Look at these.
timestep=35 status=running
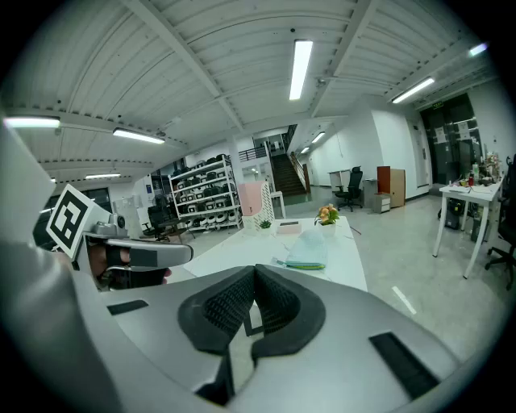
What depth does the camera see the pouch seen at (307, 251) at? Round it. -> 0.4m
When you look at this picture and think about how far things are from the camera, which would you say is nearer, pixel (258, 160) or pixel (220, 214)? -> pixel (220, 214)
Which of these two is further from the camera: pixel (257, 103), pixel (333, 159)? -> pixel (333, 159)
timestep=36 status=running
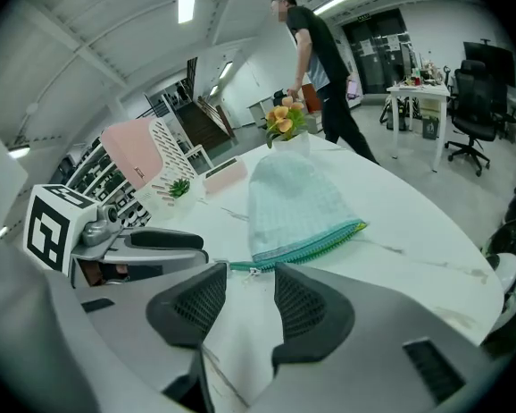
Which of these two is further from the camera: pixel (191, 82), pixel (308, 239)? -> pixel (191, 82)
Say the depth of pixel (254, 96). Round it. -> 3.3m
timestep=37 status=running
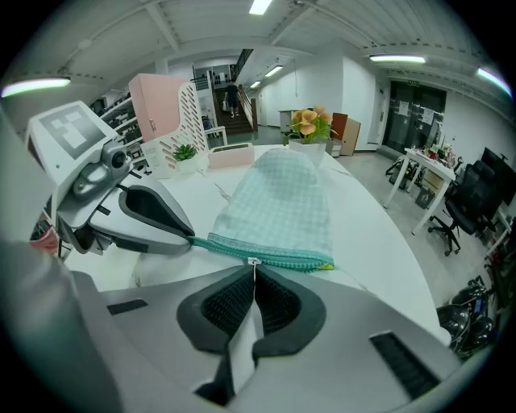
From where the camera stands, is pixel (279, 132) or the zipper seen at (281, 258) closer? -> the zipper seen at (281, 258)
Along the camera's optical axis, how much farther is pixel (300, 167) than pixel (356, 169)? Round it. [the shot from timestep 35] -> 2.1m
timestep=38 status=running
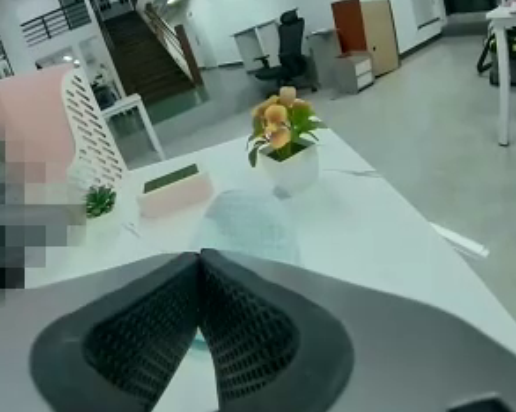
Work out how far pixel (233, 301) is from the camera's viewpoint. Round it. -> 0.1m
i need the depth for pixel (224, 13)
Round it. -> 3.9m
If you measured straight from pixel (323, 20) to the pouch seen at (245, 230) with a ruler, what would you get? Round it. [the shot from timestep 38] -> 3.5m
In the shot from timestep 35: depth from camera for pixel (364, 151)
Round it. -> 2.4m
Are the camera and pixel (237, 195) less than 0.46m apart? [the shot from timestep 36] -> yes
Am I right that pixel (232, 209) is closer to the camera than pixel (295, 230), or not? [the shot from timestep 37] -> no
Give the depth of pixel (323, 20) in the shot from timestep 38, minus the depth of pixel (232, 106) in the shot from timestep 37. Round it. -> -1.1m
